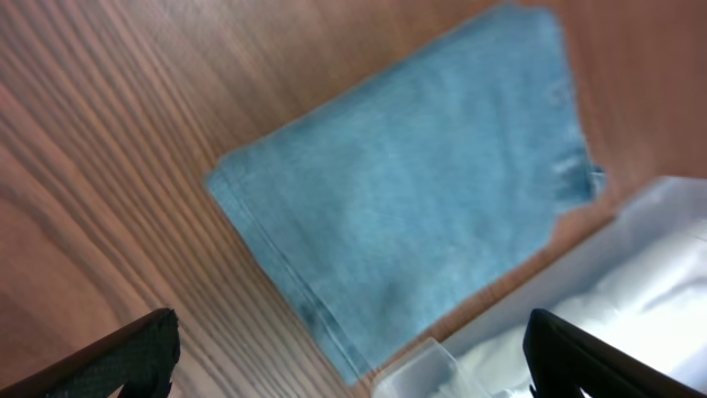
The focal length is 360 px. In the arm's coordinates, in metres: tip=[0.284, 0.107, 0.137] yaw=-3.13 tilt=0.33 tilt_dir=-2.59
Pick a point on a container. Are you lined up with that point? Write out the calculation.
Container: pixel (668, 206)
Spot straight below the gripper: (295, 206)
Gap right in the picture ≈ 0.358 m
Gap up in the picture ≈ -0.040 m
Picture right, in the arm's axes = (cos(yaw), sin(yaw)) = (cos(-3.13), sin(-3.13)) = (-1.000, -0.012)
Picture up, in the arm's axes = (-sin(yaw), cos(yaw)) = (0.012, -1.000)
Move = gap right × picture right + gap up × picture up = 0.358 × (-1.000, -0.012) + (-0.040) × (0.012, -1.000) = (-0.358, 0.036) m
Goal = tip + move = (0.284, 0.107) + (-0.358, 0.036) = (-0.074, 0.143) m
Distance to move = √((-0.358)² + 0.036²) = 0.360 m
Lined up (within 0.02 m)? 0.360 ≥ 0.02, so no
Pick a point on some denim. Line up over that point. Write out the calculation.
Denim: pixel (401, 195)
Spot straight below the gripper: (295, 206)
Gap right in the picture ≈ 0.062 m
Gap up in the picture ≈ 0.002 m
Picture right, in the arm's axes = (cos(yaw), sin(yaw)) = (cos(-3.13), sin(-3.13)) = (-1.000, -0.012)
Picture up, in the arm's axes = (-sin(yaw), cos(yaw)) = (0.012, -1.000)
Move = gap right × picture right + gap up × picture up = 0.062 × (-1.000, -0.012) + 0.002 × (0.012, -1.000) = (-0.062, -0.003) m
Goal = tip + move = (0.284, 0.107) + (-0.062, -0.003) = (0.222, 0.104) m
Distance to move = √((-0.062)² + (-0.003)²) = 0.062 m
Lined up before moving (within 0.02 m)? 0.062 ≥ 0.02, so no
